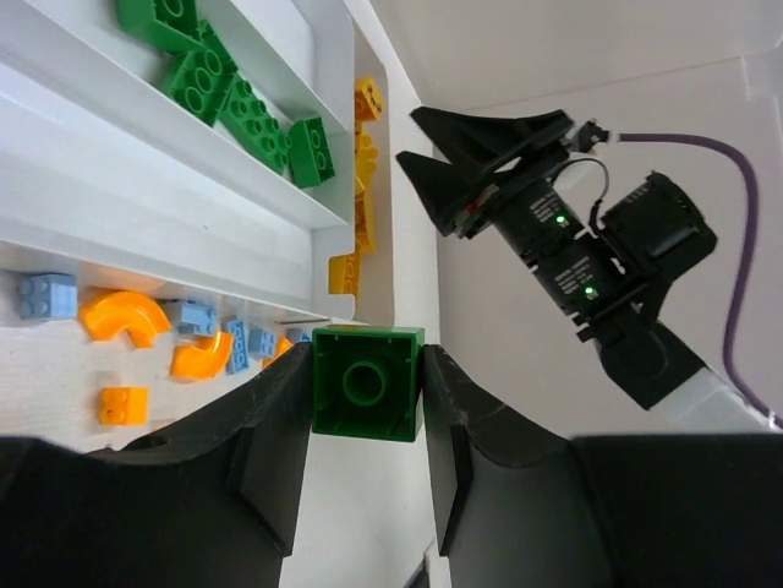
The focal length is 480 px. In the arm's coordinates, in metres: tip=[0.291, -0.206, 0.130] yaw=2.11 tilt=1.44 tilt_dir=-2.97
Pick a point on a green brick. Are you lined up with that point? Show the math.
Green brick: at (365, 386)
Where the gripper would land if lowered vertically: (375, 352)
Offset right in the image ≈ 0.001 m
Offset up in the image ≈ -0.010 m
Image right, in the arm's axes = (cos(yaw), sin(yaw)) = (cos(2.11), sin(2.11)) = (-0.513, 0.858)
Image up, in the arm's axes = (-sin(yaw), cos(yaw)) = (-0.858, -0.513)
Move = offset right · image right + offset up · image up = 0.001 · (-0.513, 0.858) + (-0.010) · (-0.858, -0.513) = (0.008, 0.006) m
New position = tip + move = (0.291, -0.206) + (0.008, 0.006) = (0.299, -0.200) m
Distance to move = √(0.008² + 0.006²) = 0.010 m
Lined up (within 0.02 m)? 0.010 < 0.02, so yes
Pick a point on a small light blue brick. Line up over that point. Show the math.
Small light blue brick: at (47, 294)
Where the gripper would land if lowered vertically: (375, 352)
Offset right in the image ≈ -0.027 m
Offset up in the image ≈ 0.024 m
Image right, in the arm's axes = (cos(yaw), sin(yaw)) = (cos(2.11), sin(2.11)) = (-0.513, 0.858)
Image up, in the arm's axes = (-sin(yaw), cos(yaw)) = (-0.858, -0.513)
Move = offset right · image right + offset up · image up = -0.027 · (-0.513, 0.858) + 0.024 · (-0.858, -0.513) = (-0.007, -0.035) m
New position = tip + move = (0.291, -0.206) + (-0.007, -0.035) = (0.284, -0.241) m
Distance to move = √((-0.007)² + (-0.035)²) = 0.036 m
Lined up before the move (within 0.02 m)? 0.036 ≥ 0.02, so no
